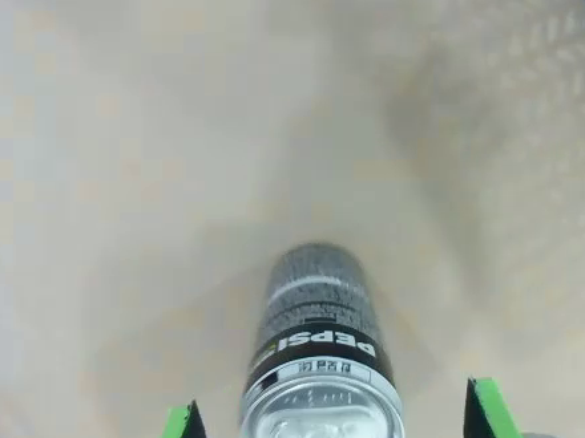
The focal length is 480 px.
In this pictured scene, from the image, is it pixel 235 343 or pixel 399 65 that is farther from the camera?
pixel 235 343

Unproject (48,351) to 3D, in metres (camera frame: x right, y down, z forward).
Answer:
(-0.166, 0.087, 0.290)

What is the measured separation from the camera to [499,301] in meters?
0.271

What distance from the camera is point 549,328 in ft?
0.898

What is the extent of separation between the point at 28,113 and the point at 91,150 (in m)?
0.048

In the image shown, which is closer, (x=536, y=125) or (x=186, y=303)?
(x=536, y=125)

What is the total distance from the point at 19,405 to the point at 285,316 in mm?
255

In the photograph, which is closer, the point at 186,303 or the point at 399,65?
the point at 399,65

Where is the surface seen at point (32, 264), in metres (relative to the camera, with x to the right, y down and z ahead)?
(-0.165, 0.027, 0.275)

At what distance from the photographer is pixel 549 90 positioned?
9.35 inches

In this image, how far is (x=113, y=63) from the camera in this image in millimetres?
243

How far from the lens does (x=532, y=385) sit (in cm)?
28.5

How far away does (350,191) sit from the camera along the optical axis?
0.845ft

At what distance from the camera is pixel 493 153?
249 mm

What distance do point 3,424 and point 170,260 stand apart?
0.694 feet

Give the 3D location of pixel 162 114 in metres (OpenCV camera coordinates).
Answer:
(-0.070, -0.057, 0.250)

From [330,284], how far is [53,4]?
0.714ft

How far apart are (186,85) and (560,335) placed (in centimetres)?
27.4

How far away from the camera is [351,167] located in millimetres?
254

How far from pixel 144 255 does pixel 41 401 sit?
0.149 meters

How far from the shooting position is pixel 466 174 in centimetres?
25.2
